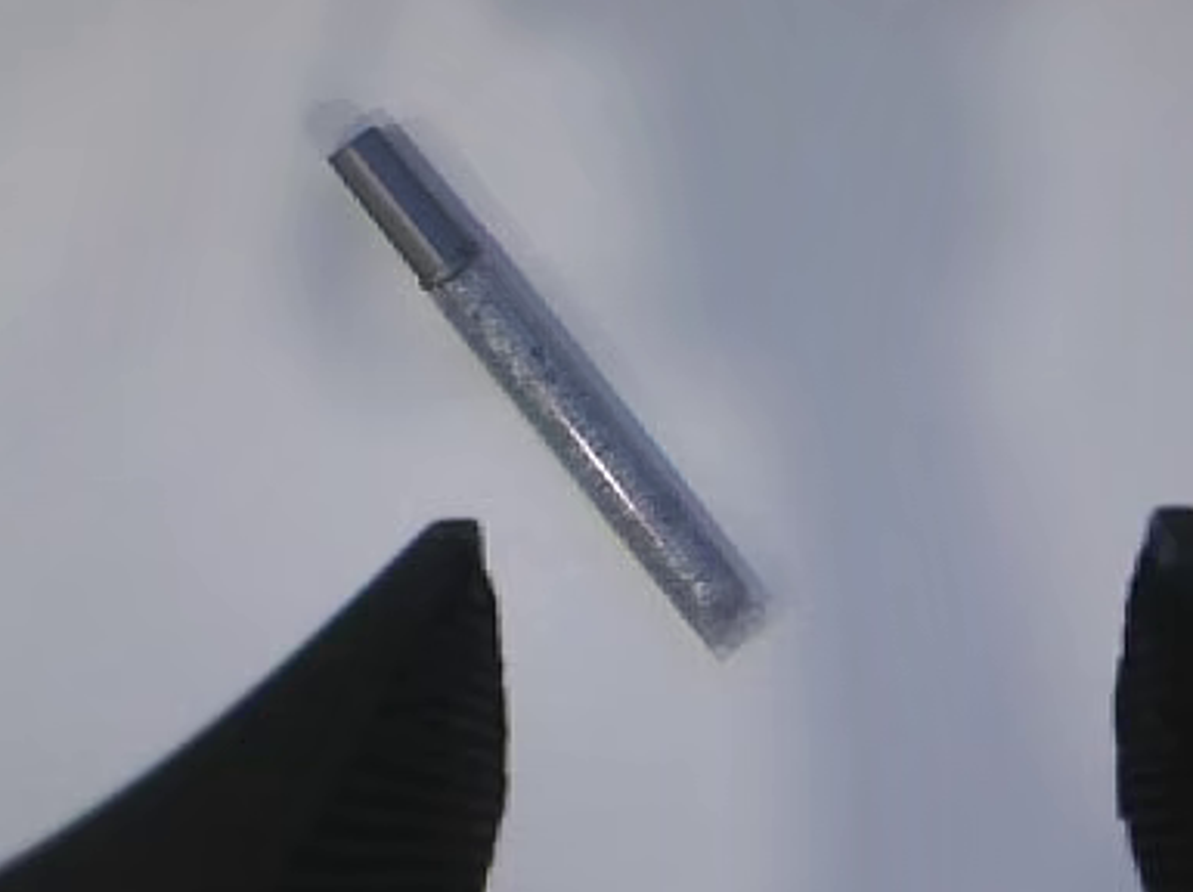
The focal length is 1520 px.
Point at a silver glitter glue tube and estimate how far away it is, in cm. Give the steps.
Location: (488, 298)
Endpoints: (358, 135), (749, 632)
Apparent size = sqrt((749 - 358)^2 + (632 - 135)^2) = 632 px
Real size ≈ 12.9 cm
Distance from the camera = focal length * real size / apparent size = 1520 * 12.9 / 632 = 31.0 cm
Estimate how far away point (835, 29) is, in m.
0.315
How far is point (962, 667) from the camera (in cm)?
33.3
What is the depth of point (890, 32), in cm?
31.6
